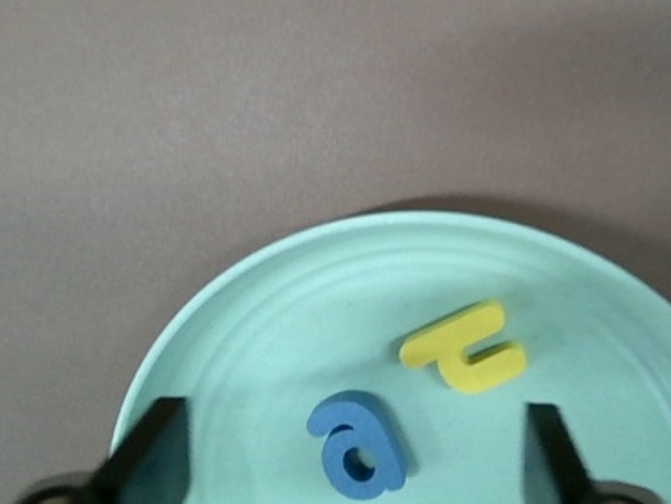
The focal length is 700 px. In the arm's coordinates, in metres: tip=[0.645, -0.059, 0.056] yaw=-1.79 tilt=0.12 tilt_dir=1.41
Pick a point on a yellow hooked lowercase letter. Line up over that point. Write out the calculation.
Yellow hooked lowercase letter: pixel (462, 342)
Where the gripper would land: (389, 363)
Offset right in the image ~ 0.023 m
Offset up in the image ~ 0.010 m
Image right, in the arm's axes = (cos(yaw), sin(yaw)) = (cos(-1.79), sin(-1.79)) = (-0.217, -0.976)
Image up, in the arm's axes = (-sin(yaw), cos(yaw)) = (0.976, -0.217)
Move = offset right * image right + offset up * image up = 0.023 * (-0.217, -0.976) + 0.010 * (0.976, -0.217) = (0.005, -0.025) m
Target = tip + move = (0.645, -0.059) + (0.005, -0.025) = (0.650, -0.084) m
Length of the move = sqrt(0.005**2 + (-0.025)**2) = 0.025 m
Lined up before moving (within 0.02 m)? 0.025 >= 0.02, so no
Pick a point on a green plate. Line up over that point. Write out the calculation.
Green plate: pixel (630, 394)
Where the gripper would land: (389, 363)
Offset right in the image ~ 0.073 m
Offset up in the image ~ -0.007 m
Image right, in the arm's axes = (cos(yaw), sin(yaw)) = (cos(-1.79), sin(-1.79)) = (-0.217, -0.976)
Image up, in the arm's axes = (-sin(yaw), cos(yaw)) = (0.976, -0.217)
Move = offset right * image right + offset up * image up = 0.073 * (-0.217, -0.976) + (-0.007) * (0.976, -0.217) = (-0.023, -0.070) m
Target = tip + move = (0.645, -0.059) + (-0.023, -0.070) = (0.622, -0.129) m
Length of the move = sqrt((-0.023)**2 + (-0.070)**2) = 0.074 m
Lined up before moving (within 0.02 m)? 0.074 >= 0.02, so no
